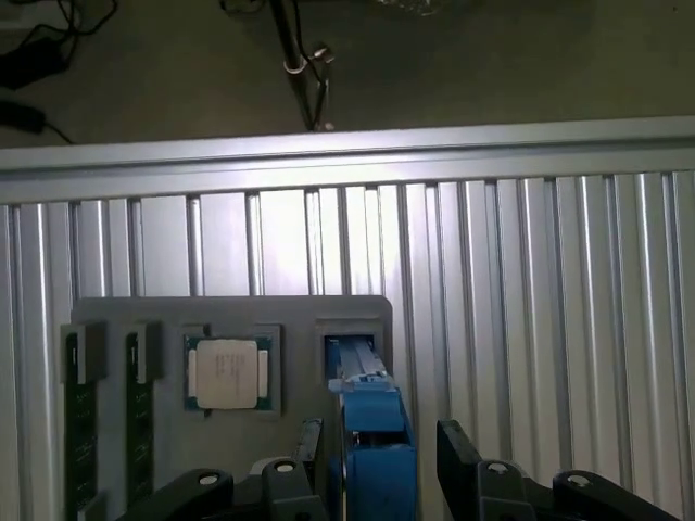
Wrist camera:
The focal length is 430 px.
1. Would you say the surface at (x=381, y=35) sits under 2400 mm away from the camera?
yes
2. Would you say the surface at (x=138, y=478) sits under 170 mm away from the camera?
no
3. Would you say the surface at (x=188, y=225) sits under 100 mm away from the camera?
no
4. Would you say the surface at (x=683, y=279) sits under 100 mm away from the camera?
no
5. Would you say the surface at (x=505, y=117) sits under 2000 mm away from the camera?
yes
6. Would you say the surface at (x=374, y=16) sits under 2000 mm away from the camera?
yes
